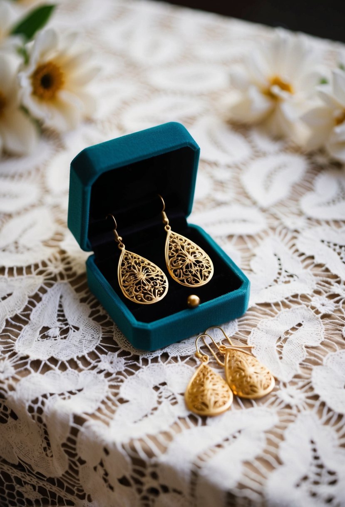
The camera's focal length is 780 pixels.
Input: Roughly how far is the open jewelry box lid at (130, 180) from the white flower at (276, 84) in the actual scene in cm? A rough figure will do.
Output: Close to 12cm.
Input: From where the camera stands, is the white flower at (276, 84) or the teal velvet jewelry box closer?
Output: Looks like the teal velvet jewelry box.
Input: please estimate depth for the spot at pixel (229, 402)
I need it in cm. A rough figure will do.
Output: That's 31cm.
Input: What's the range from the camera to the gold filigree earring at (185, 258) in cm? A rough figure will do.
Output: I'd estimate 34cm.
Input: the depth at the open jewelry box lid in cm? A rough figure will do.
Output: The camera is 35cm from the open jewelry box lid.
